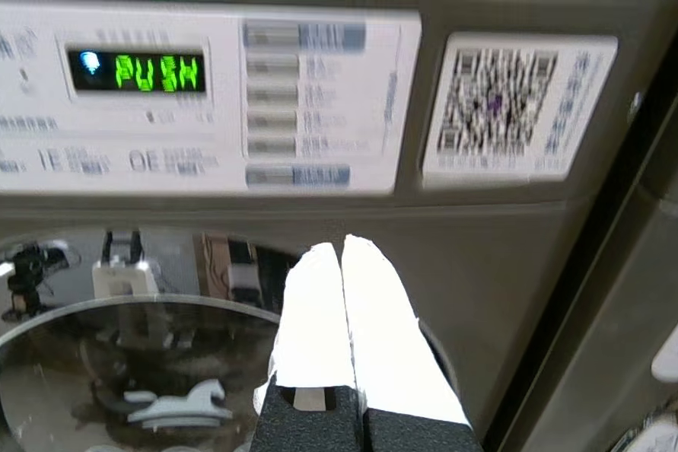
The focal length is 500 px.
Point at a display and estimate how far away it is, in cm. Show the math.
Position in the image: (105, 71)
Opposite edges: (70, 70), (204, 72)
Size in the image = sqrt((204 - 70)^2 + (72 - 70)^2) = 134 px
Physical size: about 7.0 cm
Distance = focal length * physical size / size in the image = 500 * 7.0 / 134 = 26.1 cm
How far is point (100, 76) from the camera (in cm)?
26.1
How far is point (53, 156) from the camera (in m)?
0.287
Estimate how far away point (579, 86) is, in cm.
26.3
